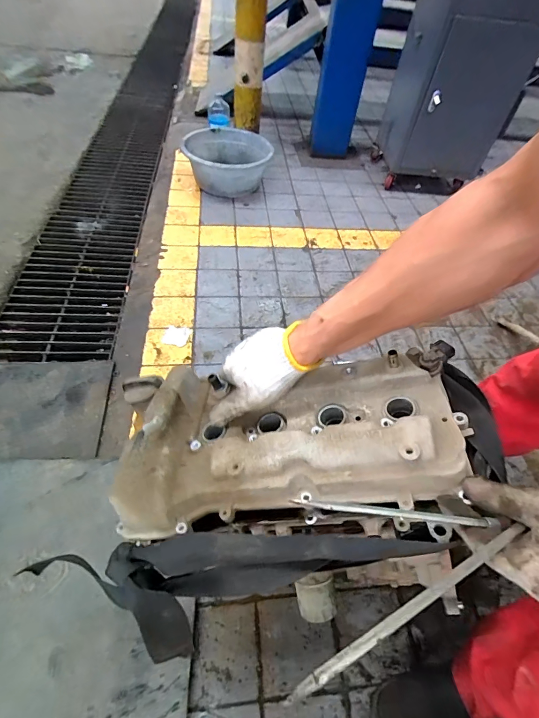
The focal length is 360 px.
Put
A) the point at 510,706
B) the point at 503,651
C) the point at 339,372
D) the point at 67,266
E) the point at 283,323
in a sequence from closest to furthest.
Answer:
the point at 339,372 → the point at 510,706 → the point at 503,651 → the point at 283,323 → the point at 67,266

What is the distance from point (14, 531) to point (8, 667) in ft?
0.764

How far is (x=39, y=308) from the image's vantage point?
1253 mm

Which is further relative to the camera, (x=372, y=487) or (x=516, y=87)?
(x=516, y=87)

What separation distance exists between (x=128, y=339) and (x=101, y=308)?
0.213 m

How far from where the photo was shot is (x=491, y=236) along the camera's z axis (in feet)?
0.960

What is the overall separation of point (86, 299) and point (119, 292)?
0.382 ft

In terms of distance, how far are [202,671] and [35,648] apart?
314 millimetres

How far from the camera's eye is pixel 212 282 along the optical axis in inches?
53.85

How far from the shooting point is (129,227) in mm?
1631

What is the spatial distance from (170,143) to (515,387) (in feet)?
7.158

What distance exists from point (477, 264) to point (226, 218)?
1.503m

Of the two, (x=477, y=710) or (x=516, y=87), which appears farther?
(x=516, y=87)

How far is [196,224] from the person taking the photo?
5.275 ft

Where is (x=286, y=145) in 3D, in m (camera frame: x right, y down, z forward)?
(0.107, -1.338, 2.269)

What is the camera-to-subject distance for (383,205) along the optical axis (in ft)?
6.105

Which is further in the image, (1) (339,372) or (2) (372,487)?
(1) (339,372)

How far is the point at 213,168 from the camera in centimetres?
159.2

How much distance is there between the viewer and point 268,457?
0.383 m

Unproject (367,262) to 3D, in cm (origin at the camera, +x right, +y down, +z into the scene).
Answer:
(41.7, -41.1, 154.1)

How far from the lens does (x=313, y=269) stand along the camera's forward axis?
1.471 m

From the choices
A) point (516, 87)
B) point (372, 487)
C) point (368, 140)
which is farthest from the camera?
point (368, 140)

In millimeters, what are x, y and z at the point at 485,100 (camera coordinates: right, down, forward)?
(955, -1143, 1601)
